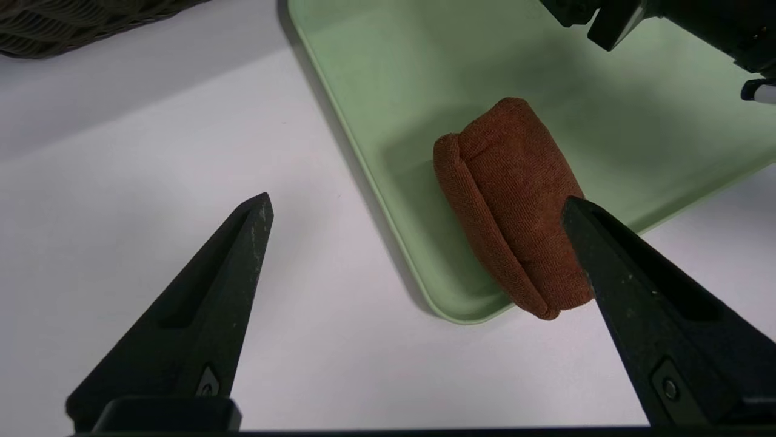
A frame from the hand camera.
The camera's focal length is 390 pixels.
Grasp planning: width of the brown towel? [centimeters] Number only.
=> 7.3
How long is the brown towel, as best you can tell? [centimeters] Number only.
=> 12.0
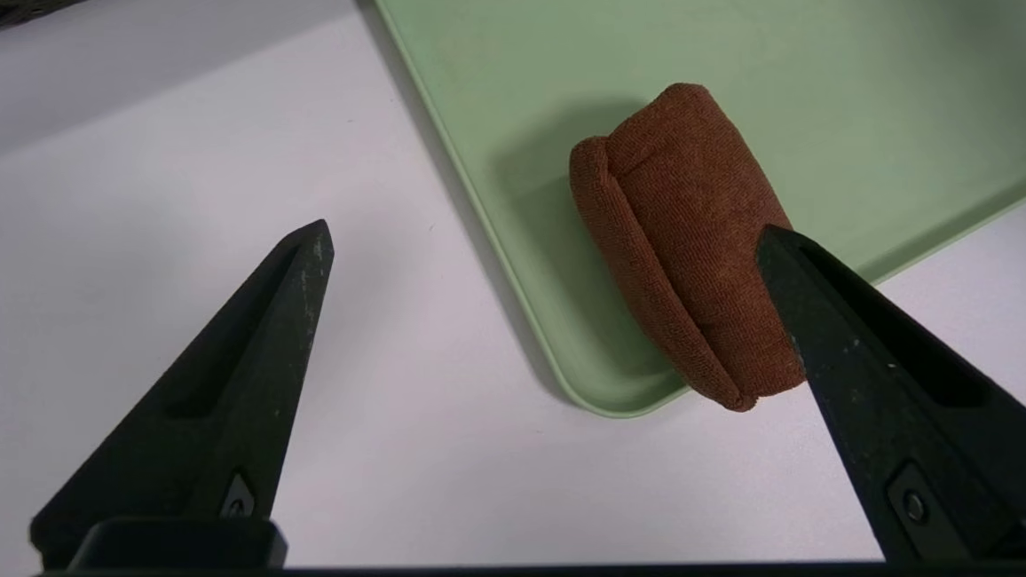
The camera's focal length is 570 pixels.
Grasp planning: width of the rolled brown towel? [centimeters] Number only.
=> 7.2
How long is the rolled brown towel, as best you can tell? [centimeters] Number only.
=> 12.0
